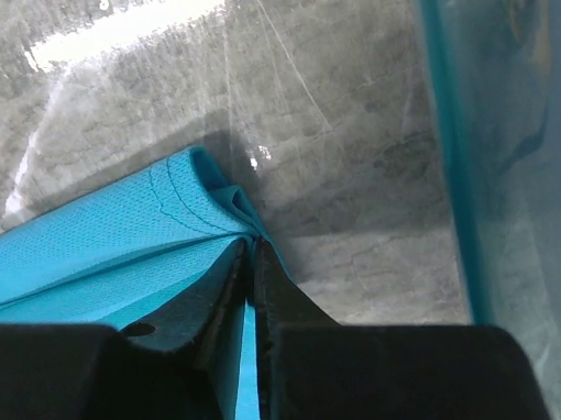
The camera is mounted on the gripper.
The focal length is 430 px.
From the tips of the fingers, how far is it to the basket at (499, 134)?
8.7 centimeters
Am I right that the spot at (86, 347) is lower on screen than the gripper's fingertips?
yes
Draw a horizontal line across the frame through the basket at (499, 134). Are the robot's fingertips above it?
no
